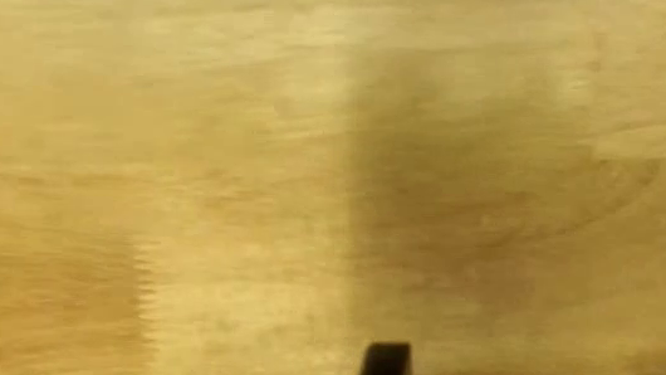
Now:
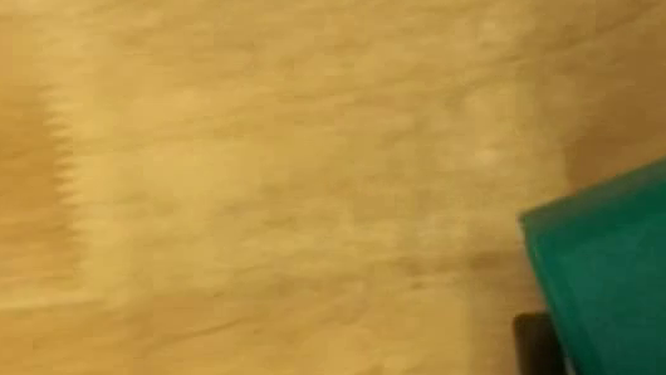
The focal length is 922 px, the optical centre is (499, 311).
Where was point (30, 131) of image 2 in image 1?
[116, 262]
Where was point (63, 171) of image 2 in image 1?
[141, 294]
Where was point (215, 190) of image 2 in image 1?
[267, 317]
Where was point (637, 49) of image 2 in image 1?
[584, 246]
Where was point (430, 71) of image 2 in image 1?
[440, 247]
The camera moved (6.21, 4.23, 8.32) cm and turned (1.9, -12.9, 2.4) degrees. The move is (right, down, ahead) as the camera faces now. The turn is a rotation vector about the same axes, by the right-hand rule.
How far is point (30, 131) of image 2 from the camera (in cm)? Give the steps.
Same point in image 1: (116, 262)
Lens distortion: small
Corrected for the turn = (116, 262) rotated by (-1.9, 12.9, -2.4) degrees = (341, 306)
Shift in x = 341 - 30 = 311 px
Pixels from centre = 341 - 499 = -158 px
Depth = (focal length * move right - pixels from centre * move ahead) / shift = (922 * 6.21 - (-158) * 8.32) / 311 = (5725.62 - (-1314.56)) / 311 = 7040.18 / 311 = 22.6 cm
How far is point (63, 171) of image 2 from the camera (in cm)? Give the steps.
Same point in image 1: (141, 294)
Lens distortion: small
Corrected for the turn = (141, 294) rotated by (-1.9, 12.9, -2.4) degrees = (364, 335)
Shift in x = 364 - 63 = 301 px
Pixels from centre = 364 - 499 = -135 px
Depth = (focal length * move right - pixels from centre * move ahead) / shift = (922 * 6.21 - (-135) * 8.32) / 301 = (5725.62 - (-1123.2)) / 301 = 6848.82 / 301 = 22.8 cm
